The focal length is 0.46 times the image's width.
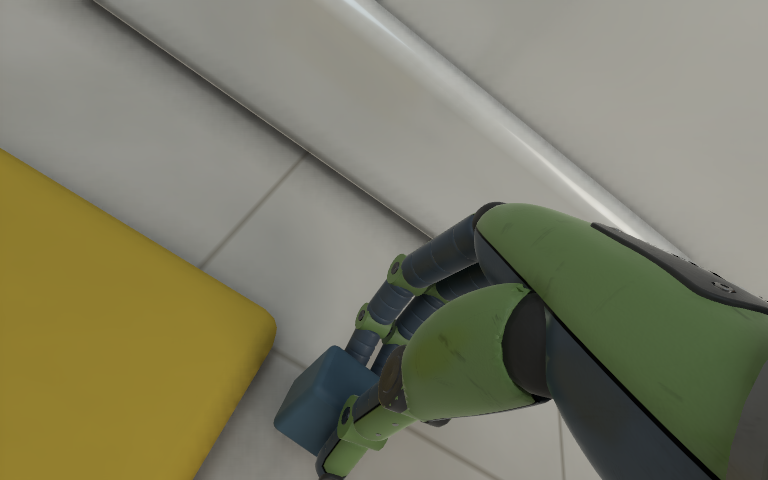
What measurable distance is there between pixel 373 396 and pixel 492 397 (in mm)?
60

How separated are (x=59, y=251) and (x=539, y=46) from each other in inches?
11.77

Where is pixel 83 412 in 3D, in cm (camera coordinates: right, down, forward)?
(-11.6, 6.7, 14.1)

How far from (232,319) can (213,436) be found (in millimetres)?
54

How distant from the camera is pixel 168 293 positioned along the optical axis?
0.181m

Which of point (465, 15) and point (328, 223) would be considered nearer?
point (465, 15)

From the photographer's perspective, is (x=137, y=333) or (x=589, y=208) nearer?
(x=137, y=333)

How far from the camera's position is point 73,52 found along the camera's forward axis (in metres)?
0.272

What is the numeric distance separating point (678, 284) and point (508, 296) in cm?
3.0

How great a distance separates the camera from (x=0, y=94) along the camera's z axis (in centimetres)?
22.7

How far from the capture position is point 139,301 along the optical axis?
0.565 ft

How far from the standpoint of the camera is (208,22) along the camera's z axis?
281 mm

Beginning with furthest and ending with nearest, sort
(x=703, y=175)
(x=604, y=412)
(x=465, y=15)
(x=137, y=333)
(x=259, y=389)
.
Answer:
(x=703, y=175) → (x=465, y=15) → (x=259, y=389) → (x=137, y=333) → (x=604, y=412)

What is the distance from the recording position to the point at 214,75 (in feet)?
1.014

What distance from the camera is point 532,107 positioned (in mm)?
274

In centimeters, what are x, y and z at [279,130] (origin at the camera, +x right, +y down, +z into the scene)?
(-9.5, -10.0, 33.2)

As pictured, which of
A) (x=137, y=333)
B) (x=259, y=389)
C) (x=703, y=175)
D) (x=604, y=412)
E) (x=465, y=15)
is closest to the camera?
(x=604, y=412)

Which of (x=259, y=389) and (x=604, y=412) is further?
(x=259, y=389)

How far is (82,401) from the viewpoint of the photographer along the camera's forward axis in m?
0.143

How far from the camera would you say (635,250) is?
0.074 metres

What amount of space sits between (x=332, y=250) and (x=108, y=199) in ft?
0.494

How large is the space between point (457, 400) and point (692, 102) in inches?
10.86

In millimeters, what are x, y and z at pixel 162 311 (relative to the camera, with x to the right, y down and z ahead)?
(-106, 34, 175)
